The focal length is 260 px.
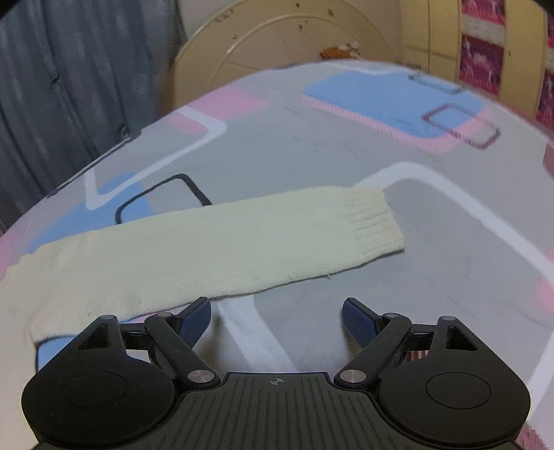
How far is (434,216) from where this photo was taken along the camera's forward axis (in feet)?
0.630

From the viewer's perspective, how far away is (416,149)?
0.255 m

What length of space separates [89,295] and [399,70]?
0.641m

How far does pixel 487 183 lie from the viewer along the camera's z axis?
8.13 inches

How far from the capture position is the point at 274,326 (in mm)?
158

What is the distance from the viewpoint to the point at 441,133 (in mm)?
270

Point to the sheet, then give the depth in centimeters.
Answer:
(346, 145), 27.4 centimeters

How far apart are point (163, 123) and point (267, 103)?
0.677ft

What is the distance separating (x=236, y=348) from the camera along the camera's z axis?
151 millimetres

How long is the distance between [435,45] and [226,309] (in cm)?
249.2

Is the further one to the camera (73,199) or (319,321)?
(73,199)

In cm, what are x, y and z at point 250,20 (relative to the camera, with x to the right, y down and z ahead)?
(-14.4, -119.0, 101.5)

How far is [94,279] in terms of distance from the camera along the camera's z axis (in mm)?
203

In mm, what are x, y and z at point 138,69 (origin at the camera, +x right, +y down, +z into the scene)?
(-635, -780, 860)

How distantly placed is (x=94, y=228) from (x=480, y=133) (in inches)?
21.16

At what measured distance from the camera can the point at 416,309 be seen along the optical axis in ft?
0.482

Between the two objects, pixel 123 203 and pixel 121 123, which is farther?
pixel 121 123

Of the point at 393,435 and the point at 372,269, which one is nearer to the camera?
the point at 393,435
